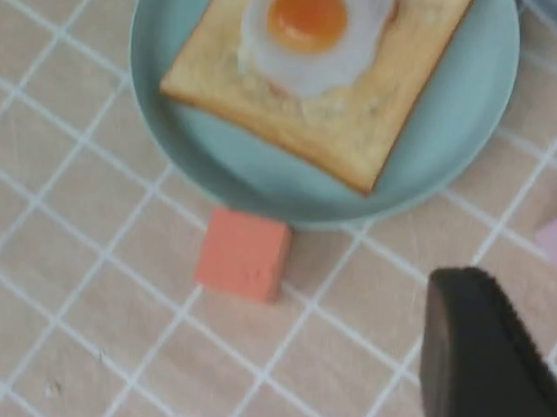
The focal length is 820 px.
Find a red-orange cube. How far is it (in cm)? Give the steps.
Position in the image: (247, 238)
Endpoints: (203, 245), (284, 265)
Size in the image = sqrt((284 - 203)^2 + (265 - 245)^2) = 83 px
Actual size: about 3.8 cm
Distance from the camera = focal length * actual size / size in the image = 820 * 3.8 / 83 = 37.5 cm
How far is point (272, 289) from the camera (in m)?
0.37
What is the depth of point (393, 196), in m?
0.39
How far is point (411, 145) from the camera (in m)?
0.40
